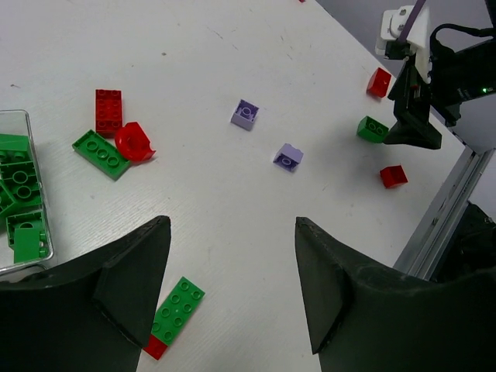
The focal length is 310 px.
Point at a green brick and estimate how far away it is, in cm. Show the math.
Position in the image: (91, 146)
Edges: (81, 138), (123, 171)
Size in pixels = sqrt((123 - 81)**2 + (171 - 138)**2) = 53 px
Real size ~ 6.8 cm
Distance = focal length * real size / size in pixels = 310 * 6.8 / 53 = 39.8 cm
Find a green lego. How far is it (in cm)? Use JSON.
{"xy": [370, 129], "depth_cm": 52.5}
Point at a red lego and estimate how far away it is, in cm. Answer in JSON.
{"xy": [380, 81], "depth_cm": 58.0}
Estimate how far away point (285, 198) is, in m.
0.444
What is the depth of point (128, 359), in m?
0.097
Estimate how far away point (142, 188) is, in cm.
38.4
